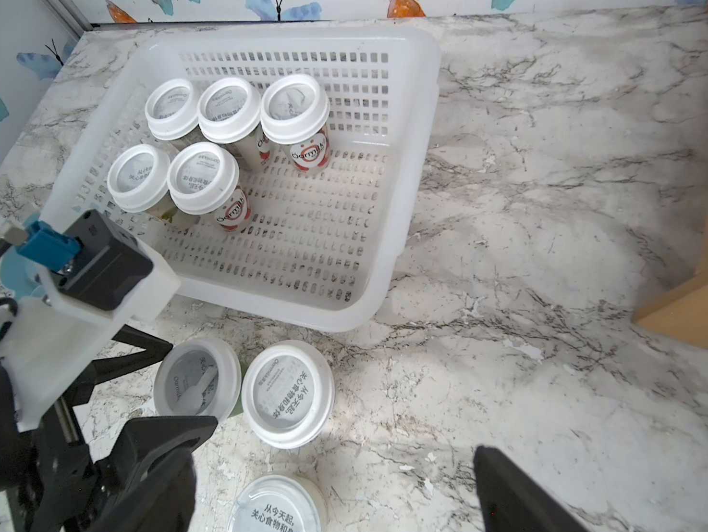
the white basket at (x=306, y=267) from gripper fingertips ... 26.5 cm
